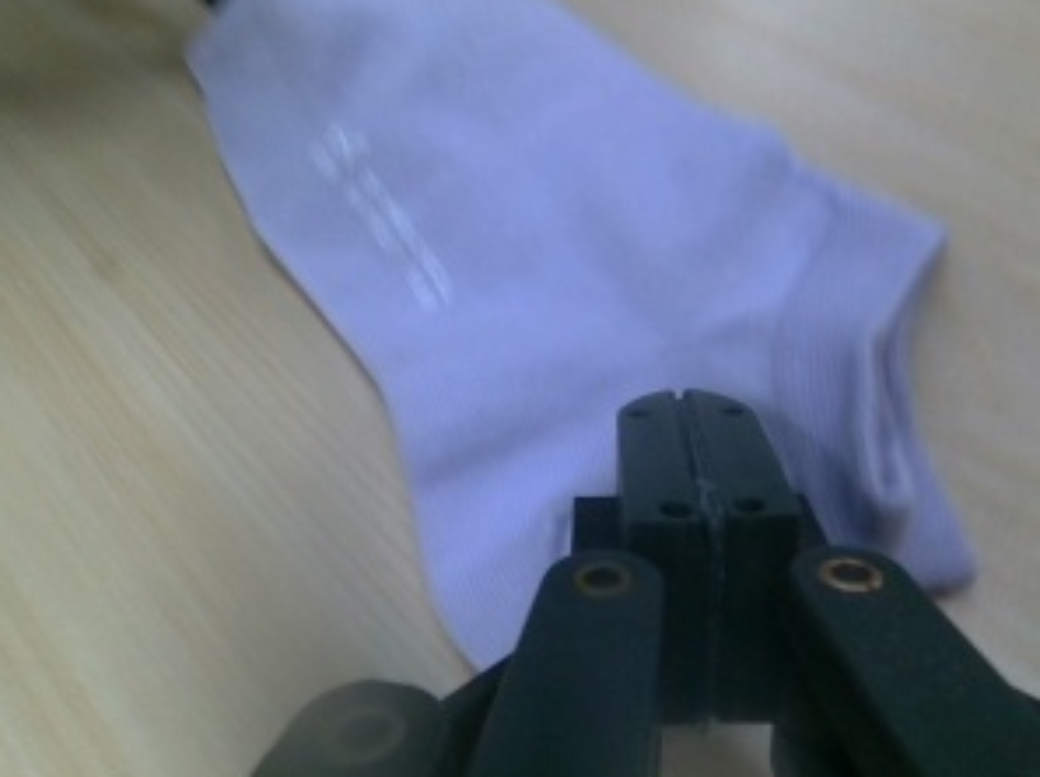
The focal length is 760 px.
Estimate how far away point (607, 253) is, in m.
0.124
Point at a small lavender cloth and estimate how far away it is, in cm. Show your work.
Pixel: (565, 243)
Endpoints: (338, 330), (939, 231)
Span in pixels = sqrt((939 - 338)**2 + (330 - 231)**2) = 609 px
True span ~ 10.9 cm
Distance = focal length * true span / span in pixels = 760 * 10.9 / 609 = 13.6 cm
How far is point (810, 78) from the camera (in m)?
0.163
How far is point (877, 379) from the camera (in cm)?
9.9
